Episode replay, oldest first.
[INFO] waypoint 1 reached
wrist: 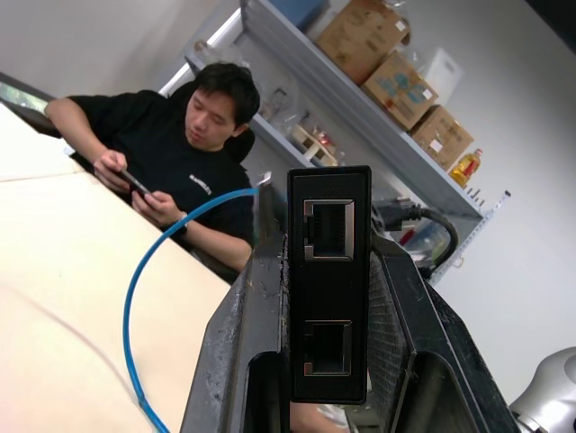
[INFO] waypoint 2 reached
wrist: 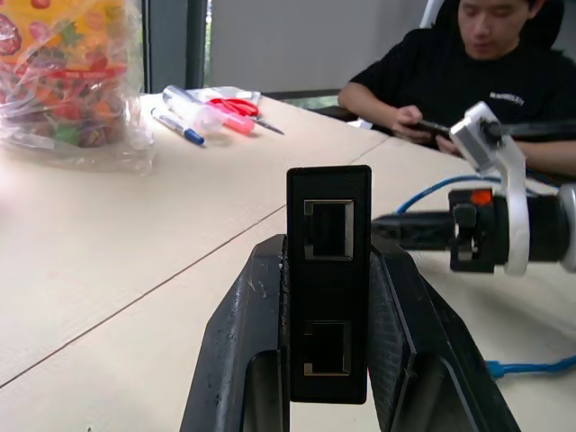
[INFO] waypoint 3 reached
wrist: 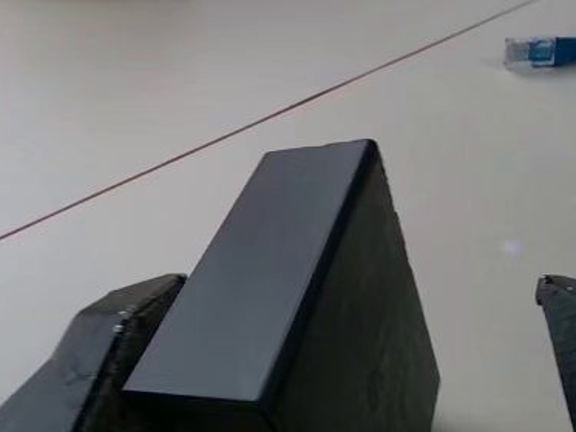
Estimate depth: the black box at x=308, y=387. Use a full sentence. From where the picture was taken, the black box at x=308, y=387 is about 7.3 centimetres away.
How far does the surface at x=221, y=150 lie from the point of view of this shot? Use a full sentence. The image puts the surface at x=221, y=150 at a depth of 23.5 centimetres.
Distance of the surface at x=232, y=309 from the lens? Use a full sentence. Along the camera's viewing axis, the surface at x=232, y=309 is 7.7 centimetres out.
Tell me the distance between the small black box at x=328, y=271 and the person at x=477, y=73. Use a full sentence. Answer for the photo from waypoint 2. Taking depth into account, the small black box at x=328, y=271 and the person at x=477, y=73 are 99.2 centimetres apart.
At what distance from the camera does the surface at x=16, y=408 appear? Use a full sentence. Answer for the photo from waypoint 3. Looking through the camera, the surface at x=16, y=408 is about 6.6 centimetres away.
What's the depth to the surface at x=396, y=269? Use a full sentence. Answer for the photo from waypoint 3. Looking through the camera, the surface at x=396, y=269 is about 10.6 centimetres away.
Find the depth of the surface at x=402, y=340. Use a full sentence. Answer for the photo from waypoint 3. The distance from the camera to the surface at x=402, y=340 is 10.7 centimetres.
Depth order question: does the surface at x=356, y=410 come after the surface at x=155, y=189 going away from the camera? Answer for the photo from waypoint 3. No.
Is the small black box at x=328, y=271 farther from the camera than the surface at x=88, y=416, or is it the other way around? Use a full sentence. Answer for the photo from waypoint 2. Of the small black box at x=328, y=271 and the surface at x=88, y=416, the one with the larger depth is the surface at x=88, y=416.
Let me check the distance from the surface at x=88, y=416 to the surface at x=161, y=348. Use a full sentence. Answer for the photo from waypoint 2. The straight-line distance between the surface at x=88, y=416 and the surface at x=161, y=348 is 5.1 centimetres.
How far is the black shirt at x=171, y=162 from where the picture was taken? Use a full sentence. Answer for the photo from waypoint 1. The range from the camera to the black shirt at x=171, y=162 is 98.3 centimetres.
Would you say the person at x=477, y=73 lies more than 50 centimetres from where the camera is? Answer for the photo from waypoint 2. Yes.
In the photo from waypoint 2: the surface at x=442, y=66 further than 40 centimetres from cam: Yes.
